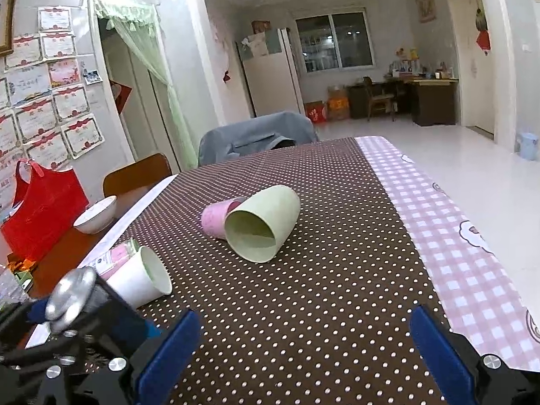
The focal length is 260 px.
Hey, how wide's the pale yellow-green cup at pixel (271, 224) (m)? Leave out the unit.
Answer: 0.068
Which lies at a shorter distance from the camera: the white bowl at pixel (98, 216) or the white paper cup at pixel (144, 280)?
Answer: white paper cup
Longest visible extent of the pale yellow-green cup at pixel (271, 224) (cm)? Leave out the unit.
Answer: 11.6
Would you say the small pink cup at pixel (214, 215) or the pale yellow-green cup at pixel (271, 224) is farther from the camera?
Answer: small pink cup
